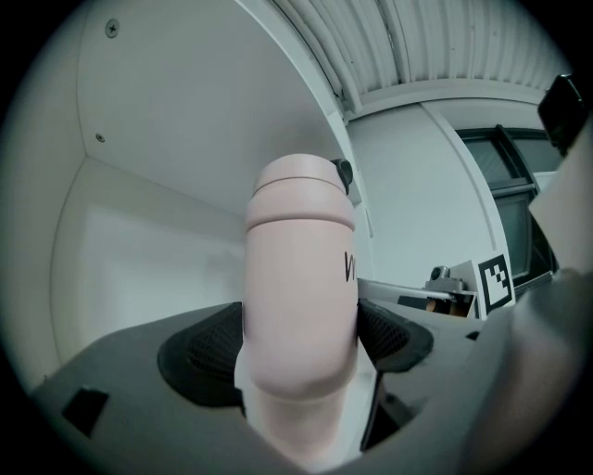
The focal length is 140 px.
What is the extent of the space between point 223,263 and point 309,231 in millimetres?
235

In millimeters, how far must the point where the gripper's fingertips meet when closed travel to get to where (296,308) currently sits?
55

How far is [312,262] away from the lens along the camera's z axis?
0.064m

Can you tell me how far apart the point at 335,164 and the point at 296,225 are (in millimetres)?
59

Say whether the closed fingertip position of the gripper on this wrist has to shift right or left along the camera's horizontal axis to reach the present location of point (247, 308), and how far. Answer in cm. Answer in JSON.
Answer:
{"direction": "left", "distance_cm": 3.7}

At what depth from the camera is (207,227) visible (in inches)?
8.75

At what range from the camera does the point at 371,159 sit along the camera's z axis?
0.864 meters

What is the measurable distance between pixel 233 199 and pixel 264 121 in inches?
5.98

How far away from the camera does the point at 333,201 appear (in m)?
0.074

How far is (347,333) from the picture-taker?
65mm

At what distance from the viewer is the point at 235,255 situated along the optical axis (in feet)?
0.876

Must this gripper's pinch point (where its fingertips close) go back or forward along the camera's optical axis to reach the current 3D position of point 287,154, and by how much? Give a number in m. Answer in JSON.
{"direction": "forward", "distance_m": 0.025}

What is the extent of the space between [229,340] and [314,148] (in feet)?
0.555

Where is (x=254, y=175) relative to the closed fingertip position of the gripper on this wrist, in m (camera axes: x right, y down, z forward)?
(-0.065, -0.129, 0.056)

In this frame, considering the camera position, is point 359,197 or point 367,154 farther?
point 367,154

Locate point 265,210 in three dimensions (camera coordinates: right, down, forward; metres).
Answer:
(-0.018, -0.013, 0.072)

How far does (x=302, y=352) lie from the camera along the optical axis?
0.056 m

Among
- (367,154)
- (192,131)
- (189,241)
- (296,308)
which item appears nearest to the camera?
(296,308)

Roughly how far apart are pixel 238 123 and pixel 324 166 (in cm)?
8.7

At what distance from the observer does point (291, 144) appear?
12.3 centimetres

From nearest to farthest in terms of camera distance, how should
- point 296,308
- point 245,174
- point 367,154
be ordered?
point 296,308, point 245,174, point 367,154

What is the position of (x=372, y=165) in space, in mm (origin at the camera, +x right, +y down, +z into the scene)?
(503, -482, 851)

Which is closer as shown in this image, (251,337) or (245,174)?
(251,337)

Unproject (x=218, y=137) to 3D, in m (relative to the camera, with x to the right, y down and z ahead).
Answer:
(-0.077, -0.092, 0.106)

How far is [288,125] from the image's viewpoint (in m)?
0.103

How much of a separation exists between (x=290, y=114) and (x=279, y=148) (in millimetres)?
39

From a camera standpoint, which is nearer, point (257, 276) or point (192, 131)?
point (257, 276)
